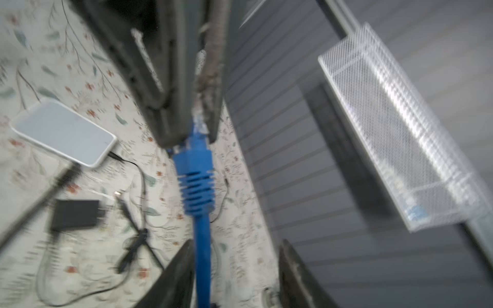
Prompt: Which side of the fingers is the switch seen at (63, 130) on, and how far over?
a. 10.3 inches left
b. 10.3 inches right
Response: a. 10.3 inches left

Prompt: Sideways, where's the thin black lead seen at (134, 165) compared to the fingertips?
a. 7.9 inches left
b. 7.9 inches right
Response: a. 7.9 inches left

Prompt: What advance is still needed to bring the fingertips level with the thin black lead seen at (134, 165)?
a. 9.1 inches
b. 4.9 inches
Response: a. 9.1 inches

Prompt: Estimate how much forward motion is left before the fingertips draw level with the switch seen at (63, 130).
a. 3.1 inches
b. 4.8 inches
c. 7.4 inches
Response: c. 7.4 inches

